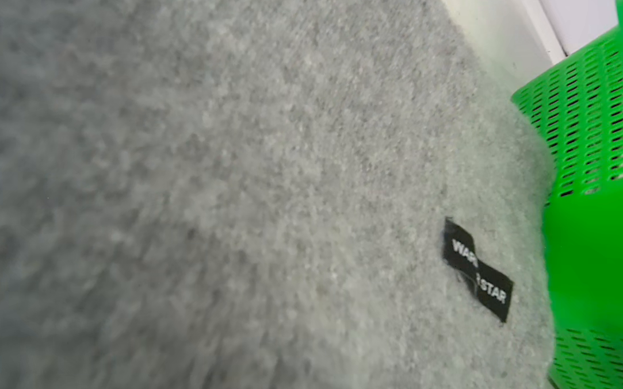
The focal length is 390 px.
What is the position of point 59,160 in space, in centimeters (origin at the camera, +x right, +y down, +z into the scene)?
(-4.0, -0.5, 6.4)

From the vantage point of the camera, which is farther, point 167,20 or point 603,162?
point 603,162

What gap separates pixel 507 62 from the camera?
33.7cm

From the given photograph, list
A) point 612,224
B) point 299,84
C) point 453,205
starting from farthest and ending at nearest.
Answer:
point 612,224 → point 453,205 → point 299,84

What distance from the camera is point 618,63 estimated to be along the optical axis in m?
0.224

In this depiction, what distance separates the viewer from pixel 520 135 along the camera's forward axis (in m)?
0.203

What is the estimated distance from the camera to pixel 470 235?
15.4 centimetres

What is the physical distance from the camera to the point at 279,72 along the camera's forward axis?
0.098 metres

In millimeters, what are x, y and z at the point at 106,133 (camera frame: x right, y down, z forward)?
(-35, -10, 68)

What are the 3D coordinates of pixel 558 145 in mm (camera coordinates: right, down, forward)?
(152, -28, 231)

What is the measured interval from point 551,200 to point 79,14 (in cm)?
22.3

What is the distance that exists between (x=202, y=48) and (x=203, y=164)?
0.025m

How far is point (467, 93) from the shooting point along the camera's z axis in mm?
175

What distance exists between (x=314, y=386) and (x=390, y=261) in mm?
47

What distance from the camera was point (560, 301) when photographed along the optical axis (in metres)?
0.200

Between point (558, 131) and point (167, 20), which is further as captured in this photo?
point (558, 131)

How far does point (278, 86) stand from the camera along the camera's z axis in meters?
0.096

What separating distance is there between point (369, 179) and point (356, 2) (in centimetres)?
5.8

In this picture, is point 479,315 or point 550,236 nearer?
point 479,315

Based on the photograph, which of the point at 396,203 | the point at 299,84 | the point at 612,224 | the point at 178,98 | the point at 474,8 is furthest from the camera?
the point at 474,8

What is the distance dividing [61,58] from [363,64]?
3.34 inches

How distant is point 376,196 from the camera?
11.8 cm

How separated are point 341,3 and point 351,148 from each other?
47mm
